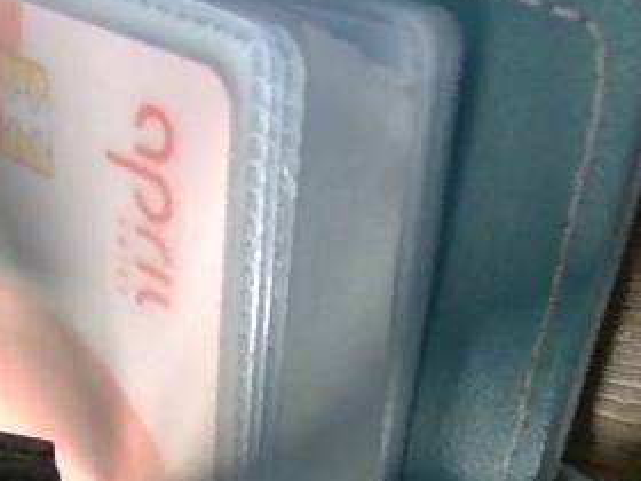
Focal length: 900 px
Prompt: please estimate depth for point [584, 204]
Give it in cm.
Response: The range from the camera to point [584, 204] is 6.7 centimetres.

Prompt: If I'm looking through this camera, how far away is point [566, 472], in cm?
Response: Point [566, 472] is at a depth of 7.9 centimetres.

Prompt: Give the depth of point [589, 30] relative to the camera. Give it in cm.
Response: The distance between the lens and point [589, 30] is 6.3 centimetres.

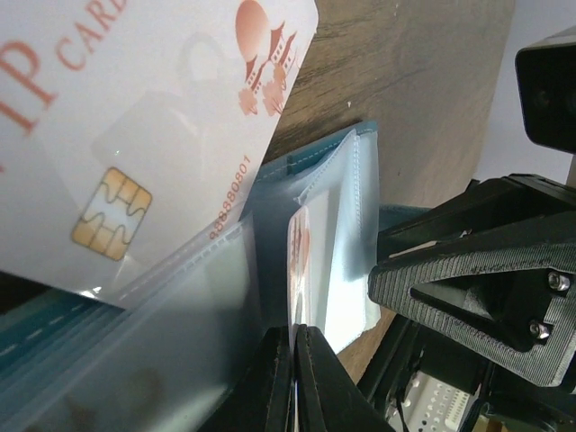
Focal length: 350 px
Prompt: please estimate depth for point [13, 65]
Give it in cm.
Response: The range from the camera to point [13, 65] is 4.3 centimetres.

Prompt: If I'm looking through this camera, how far away is point [201, 125], in cm?
Response: Point [201, 125] is at a depth of 6.9 centimetres.

Prompt: Give the depth of point [482, 264] relative to the camera. Give it in cm.
Response: The distance between the lens and point [482, 264] is 12.2 centimetres.

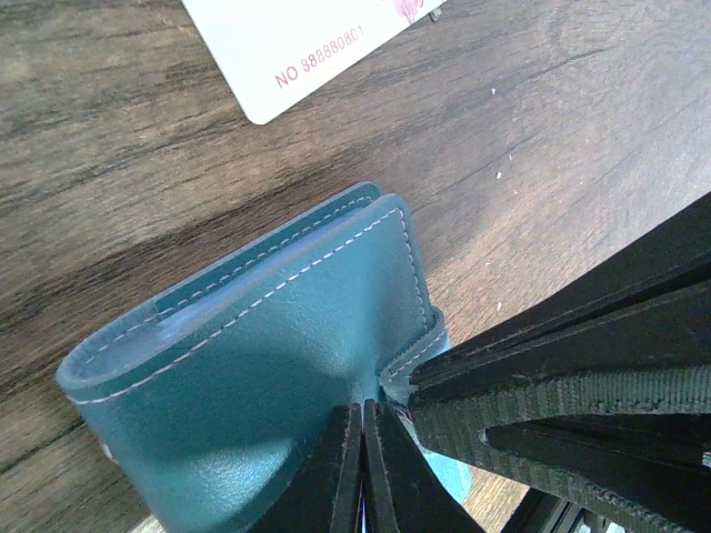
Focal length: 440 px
Prompt: please estimate depth for point [621, 488]
Give it in cm.
Response: The range from the camera to point [621, 488] is 8.0 centimetres.

Prompt: If I'm looking through this camera, how far away is point [528, 180], in cm?
Response: Point [528, 180] is at a depth of 16.3 centimetres.

Prompt: Give the depth of point [217, 31] relative to the camera. Give it in cm.
Response: The distance between the lens and point [217, 31] is 7.7 centimetres.

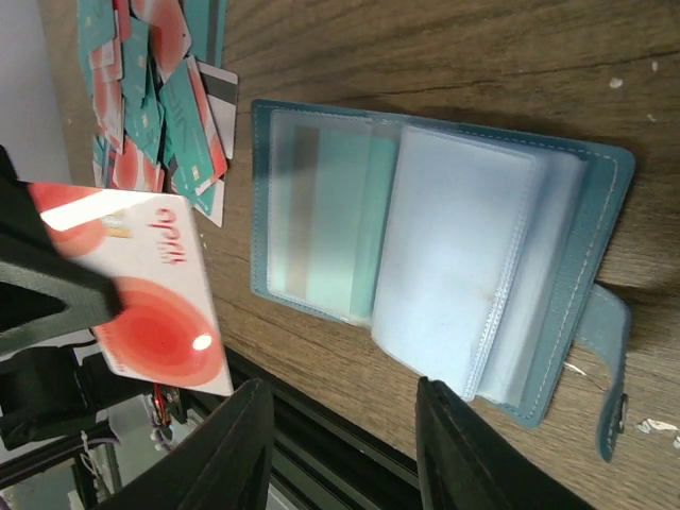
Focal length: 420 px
Prompt: please estimate depth for point [347, 420]
Give it in cm.
Response: The range from the camera to point [347, 420] is 24.6 centimetres.

Prompt: If I'm looking through this camera, how far away is point [575, 183], in cm?
Response: Point [575, 183] is at a depth of 12.2 centimetres.

Prompt: Give the depth of point [659, 252] relative to the camera. Give it in cm.
Response: The distance between the lens and point [659, 252] is 11.9 centimetres.

